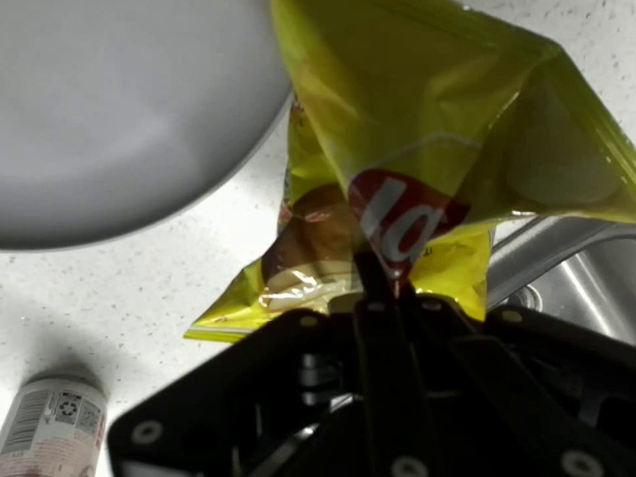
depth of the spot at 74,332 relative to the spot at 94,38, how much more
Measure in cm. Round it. Depth difference is 9 cm.
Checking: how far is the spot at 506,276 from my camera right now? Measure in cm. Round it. Roughly 31 cm.
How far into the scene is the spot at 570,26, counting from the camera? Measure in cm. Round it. 23 cm from the camera.
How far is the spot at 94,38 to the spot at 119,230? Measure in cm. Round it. Close to 8 cm.
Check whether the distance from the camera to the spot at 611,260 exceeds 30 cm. Yes.
